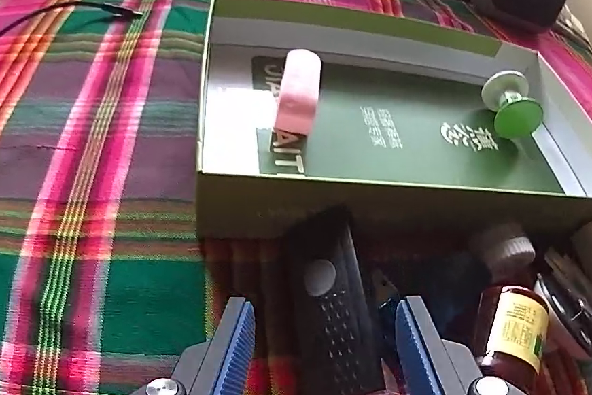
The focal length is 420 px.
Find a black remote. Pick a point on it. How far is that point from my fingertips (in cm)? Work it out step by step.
Where the fingertips would meet: at (321, 309), depth ≈ 13.1 cm
Black remote: at (334, 317), depth ≈ 12.5 cm
Ahead = object depth − fingertip depth = 12.5 − 13.1 = -0.6 cm
Right of the fingertips ≈ 0.4 cm
Down from the fingertips ≈ 0.1 cm
Straight-line distance = √(ahead² + right² + down²) = √((-0.6)² + 0.4² + 0.1²) = 0.7 cm
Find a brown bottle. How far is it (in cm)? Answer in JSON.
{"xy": [516, 330], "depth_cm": 12.7}
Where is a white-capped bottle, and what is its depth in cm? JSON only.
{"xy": [506, 245], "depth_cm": 15.9}
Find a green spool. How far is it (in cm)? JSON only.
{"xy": [514, 105], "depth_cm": 22.9}
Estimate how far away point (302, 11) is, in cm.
23.5
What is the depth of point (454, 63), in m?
0.28
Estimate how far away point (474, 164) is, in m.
0.23
